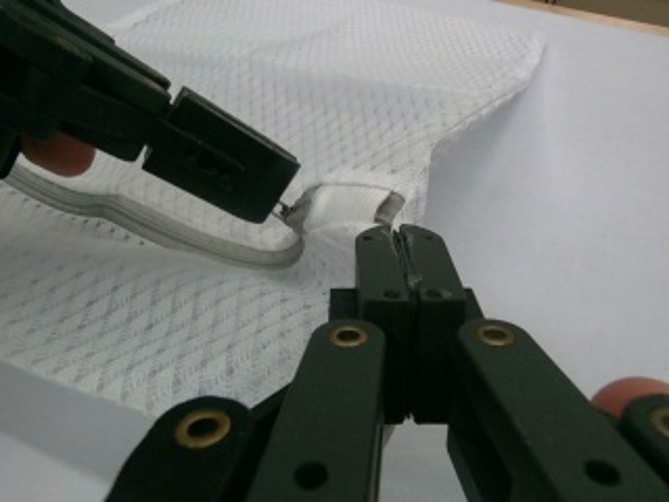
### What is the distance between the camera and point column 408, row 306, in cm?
Point column 408, row 306 sits about 7.9 centimetres away.

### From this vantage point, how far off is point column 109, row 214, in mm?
It's 194 millimetres away.

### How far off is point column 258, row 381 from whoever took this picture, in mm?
Its depth is about 133 millimetres.

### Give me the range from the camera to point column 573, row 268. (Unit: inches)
The camera is 7.0 inches from point column 573, row 268.

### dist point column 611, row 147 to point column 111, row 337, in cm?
Roughly 25.2 centimetres in a straight line.

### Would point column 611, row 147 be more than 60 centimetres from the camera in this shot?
nope

